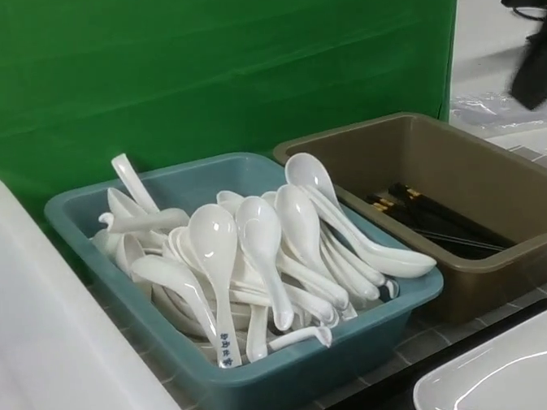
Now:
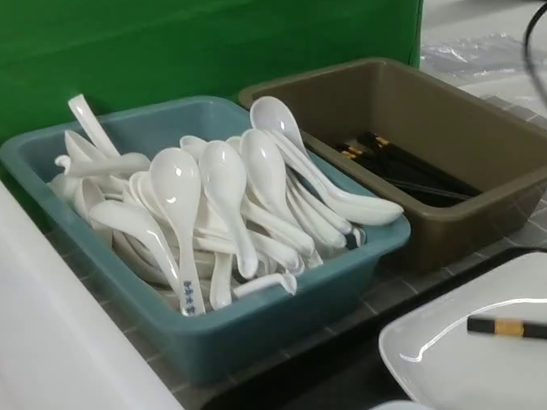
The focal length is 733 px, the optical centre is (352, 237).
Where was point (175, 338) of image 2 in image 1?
[211, 389]
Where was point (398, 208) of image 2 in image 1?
[431, 260]
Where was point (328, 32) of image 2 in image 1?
[360, 89]
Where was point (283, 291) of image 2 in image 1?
[318, 344]
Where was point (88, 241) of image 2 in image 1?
[128, 294]
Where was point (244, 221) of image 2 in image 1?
[279, 274]
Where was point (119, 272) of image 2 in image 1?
[159, 324]
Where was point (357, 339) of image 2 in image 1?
[391, 390]
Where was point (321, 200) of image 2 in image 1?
[354, 253]
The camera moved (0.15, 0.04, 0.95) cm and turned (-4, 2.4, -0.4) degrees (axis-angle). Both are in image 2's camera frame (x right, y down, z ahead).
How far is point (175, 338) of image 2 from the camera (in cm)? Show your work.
Same point in image 1: (211, 389)
Lens distortion: small
Without the rotation = (211, 389) rotated by (4, -2.4, 0.4) degrees = (180, 336)
Shift in x = 180 - 175 = 5 px, too small to triangulate
Estimated depth ≈ 49.0 cm
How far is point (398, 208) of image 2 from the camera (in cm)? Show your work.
Same point in image 1: (431, 260)
Lens distortion: small
Without the rotation = (431, 260) rotated by (4, -2.4, 0.4) degrees = (400, 209)
Shift in x = 400 - 398 = 2 px, too small to triangulate
Estimated depth ≈ 59.7 cm
